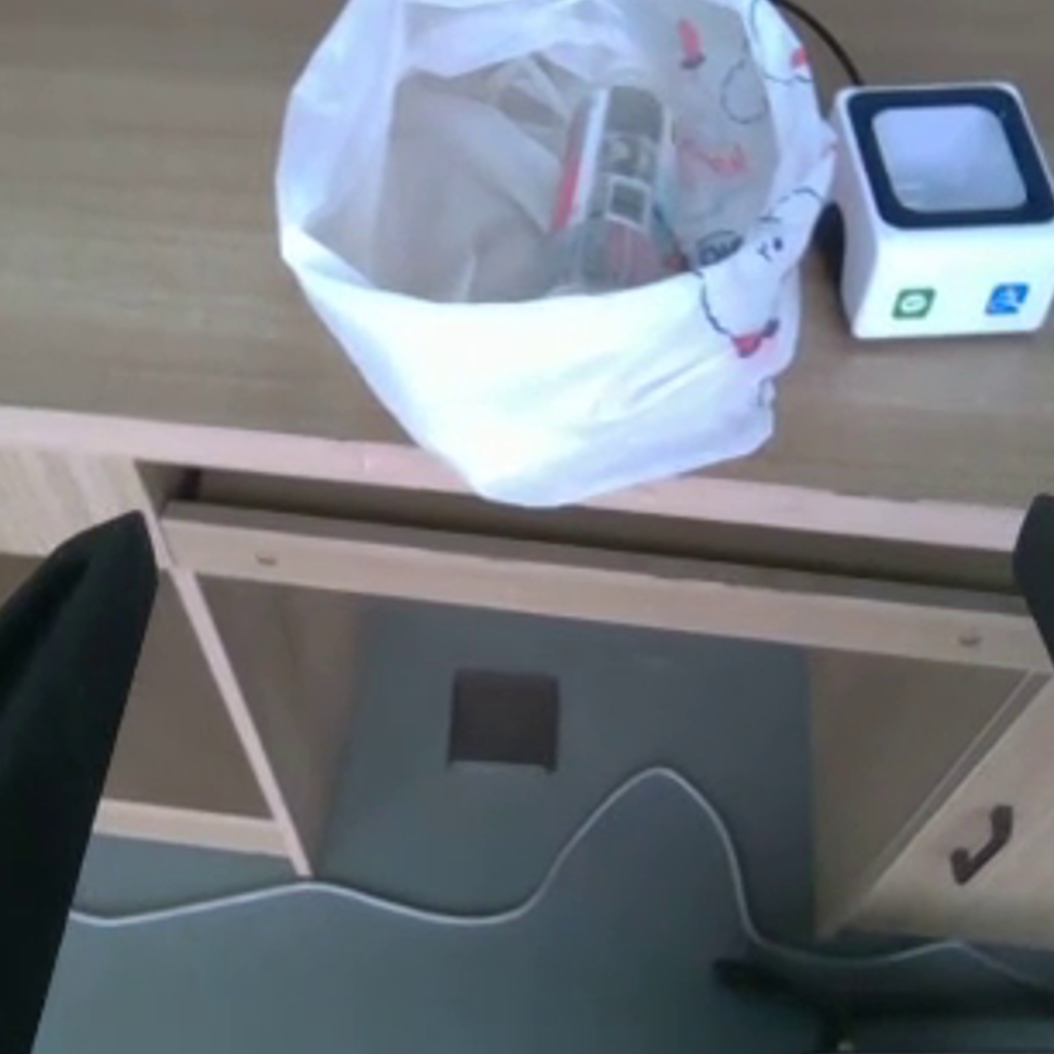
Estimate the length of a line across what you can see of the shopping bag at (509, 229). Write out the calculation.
Real size: about 20.6 cm
Edges: (280, 229), (811, 229)
Apparent size = 811 - 280 = 531 px
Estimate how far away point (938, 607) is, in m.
0.556
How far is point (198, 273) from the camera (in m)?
0.539
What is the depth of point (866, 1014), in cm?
98.7
